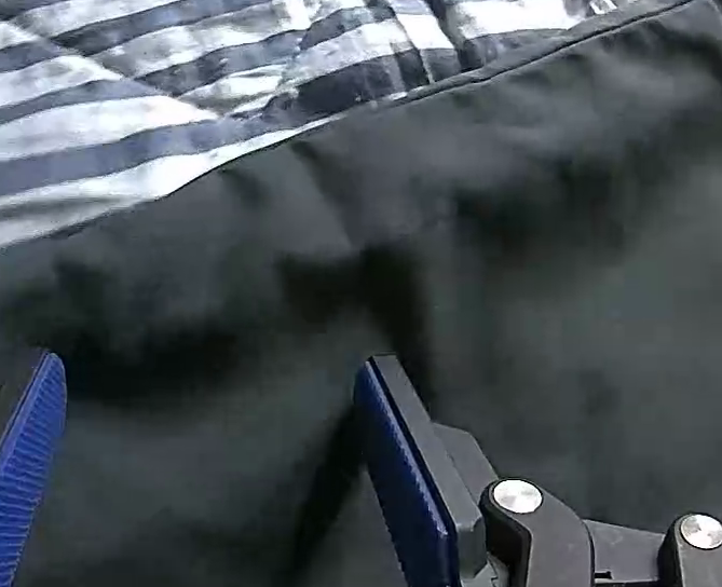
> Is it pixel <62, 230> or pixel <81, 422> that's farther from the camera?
pixel <62, 230>
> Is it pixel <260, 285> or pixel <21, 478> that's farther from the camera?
pixel <260, 285>
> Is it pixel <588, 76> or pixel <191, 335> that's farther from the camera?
pixel <588, 76>
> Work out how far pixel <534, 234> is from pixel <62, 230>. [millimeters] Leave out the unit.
113
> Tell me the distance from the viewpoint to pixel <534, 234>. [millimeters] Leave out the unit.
155
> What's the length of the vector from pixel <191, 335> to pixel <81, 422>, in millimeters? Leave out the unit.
30
